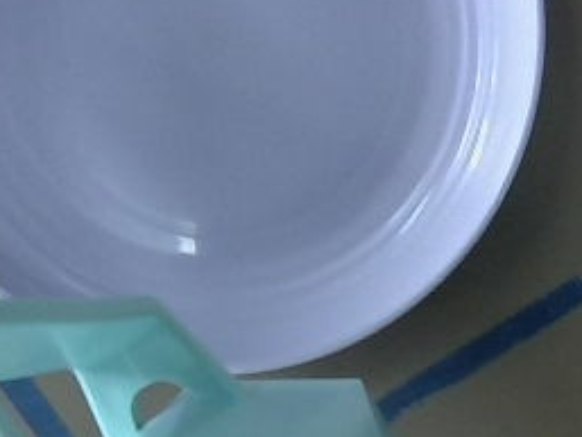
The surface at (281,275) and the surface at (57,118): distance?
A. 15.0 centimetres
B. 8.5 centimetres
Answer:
B
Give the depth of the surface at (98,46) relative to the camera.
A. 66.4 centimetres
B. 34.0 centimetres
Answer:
B
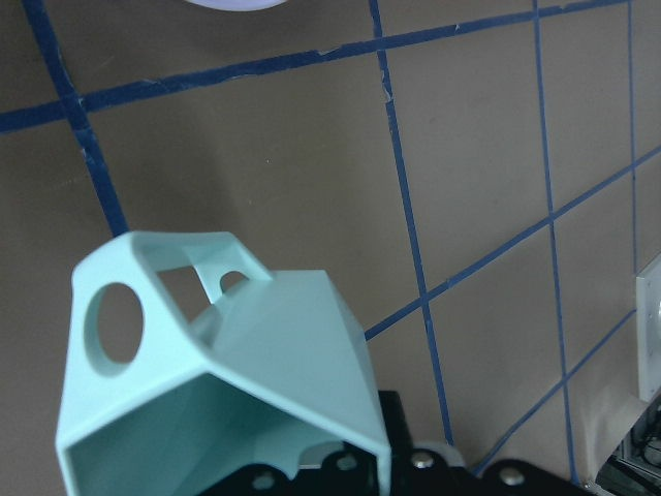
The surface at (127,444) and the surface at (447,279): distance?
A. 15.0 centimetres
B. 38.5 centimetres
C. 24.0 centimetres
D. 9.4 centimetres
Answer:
B
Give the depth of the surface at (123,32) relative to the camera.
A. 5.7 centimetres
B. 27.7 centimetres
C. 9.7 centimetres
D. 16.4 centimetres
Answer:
B
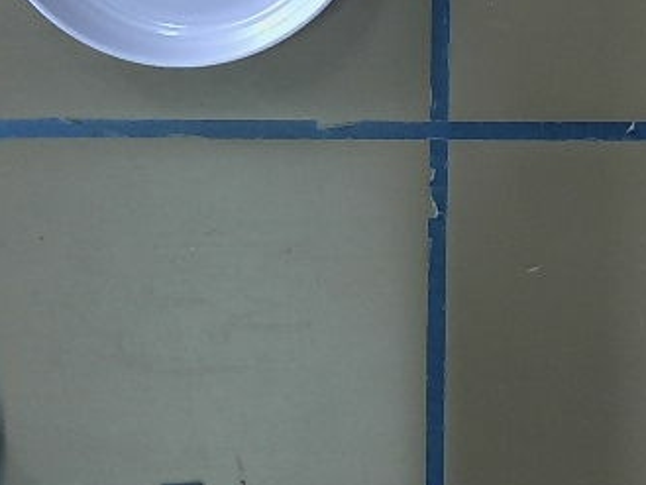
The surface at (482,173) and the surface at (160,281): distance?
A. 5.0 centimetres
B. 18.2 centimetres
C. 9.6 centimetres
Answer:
B
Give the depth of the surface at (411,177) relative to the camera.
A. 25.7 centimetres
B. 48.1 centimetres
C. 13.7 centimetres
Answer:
B
